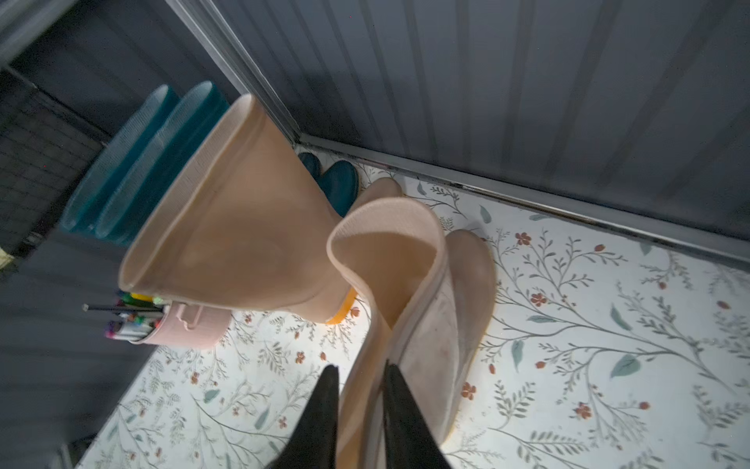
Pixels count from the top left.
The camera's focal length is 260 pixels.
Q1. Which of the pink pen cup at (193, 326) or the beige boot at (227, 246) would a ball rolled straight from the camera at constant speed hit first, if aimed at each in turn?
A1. The beige boot.

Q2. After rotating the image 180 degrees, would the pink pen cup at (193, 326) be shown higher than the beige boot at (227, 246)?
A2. Yes.

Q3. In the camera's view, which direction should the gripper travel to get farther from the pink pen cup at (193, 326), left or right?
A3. Right.

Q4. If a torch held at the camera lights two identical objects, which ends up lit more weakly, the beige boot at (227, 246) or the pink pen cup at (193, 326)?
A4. The pink pen cup.

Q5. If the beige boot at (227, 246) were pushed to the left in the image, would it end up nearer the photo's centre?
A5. No.

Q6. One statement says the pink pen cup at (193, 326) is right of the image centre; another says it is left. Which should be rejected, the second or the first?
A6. The first.

